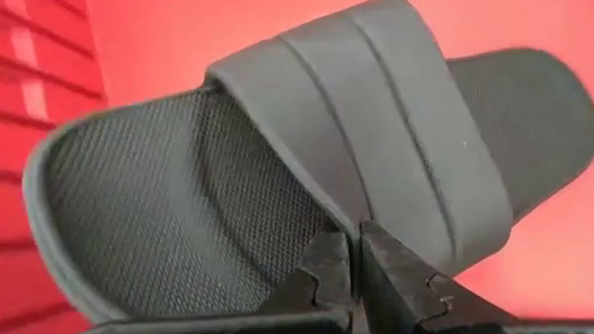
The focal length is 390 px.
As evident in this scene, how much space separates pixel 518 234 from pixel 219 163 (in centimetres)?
16.9

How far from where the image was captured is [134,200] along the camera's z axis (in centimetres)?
11.5

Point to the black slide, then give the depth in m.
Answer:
(329,163), 0.113 m

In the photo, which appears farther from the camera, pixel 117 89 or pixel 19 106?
pixel 117 89

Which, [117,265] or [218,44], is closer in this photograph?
[117,265]

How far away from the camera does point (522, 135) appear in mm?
196

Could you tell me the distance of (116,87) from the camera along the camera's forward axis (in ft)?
0.87

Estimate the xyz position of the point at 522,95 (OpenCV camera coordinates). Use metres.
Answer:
(0.121, -0.038, 0.202)

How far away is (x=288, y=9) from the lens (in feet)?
0.79

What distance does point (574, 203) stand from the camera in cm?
20.0

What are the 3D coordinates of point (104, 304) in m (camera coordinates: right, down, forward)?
(-0.048, 0.034, 0.099)

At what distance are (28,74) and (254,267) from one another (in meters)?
0.18

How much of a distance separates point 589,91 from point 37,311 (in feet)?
0.98

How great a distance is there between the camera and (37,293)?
191mm

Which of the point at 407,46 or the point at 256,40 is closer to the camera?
the point at 407,46

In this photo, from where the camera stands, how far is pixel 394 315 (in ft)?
0.23

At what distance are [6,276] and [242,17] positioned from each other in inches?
7.30

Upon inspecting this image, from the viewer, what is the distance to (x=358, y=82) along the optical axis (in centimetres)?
12.2
